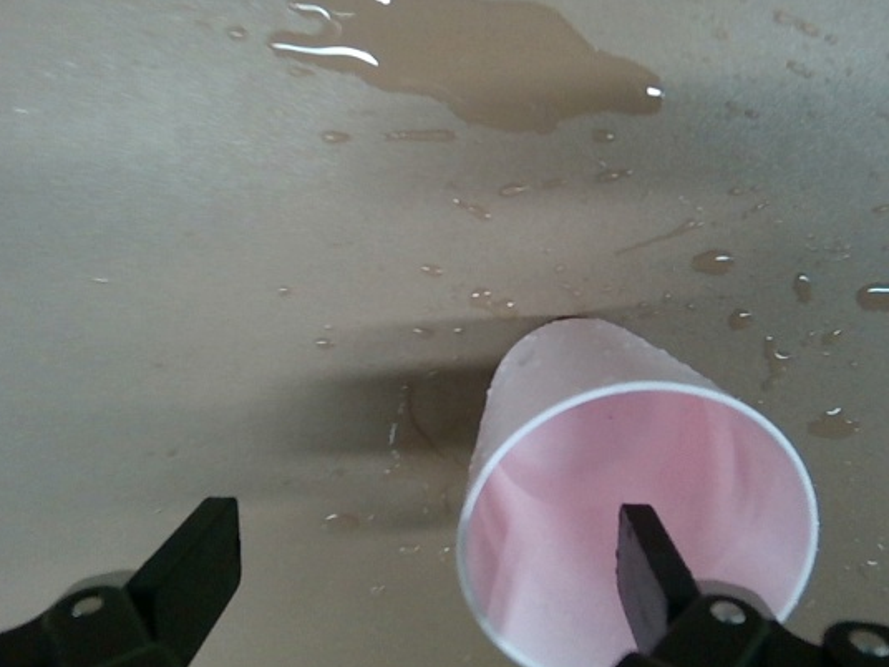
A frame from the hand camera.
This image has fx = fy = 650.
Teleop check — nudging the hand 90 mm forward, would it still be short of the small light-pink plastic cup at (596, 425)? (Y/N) N
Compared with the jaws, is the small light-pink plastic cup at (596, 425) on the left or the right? The small light-pink plastic cup at (596, 425)? right.
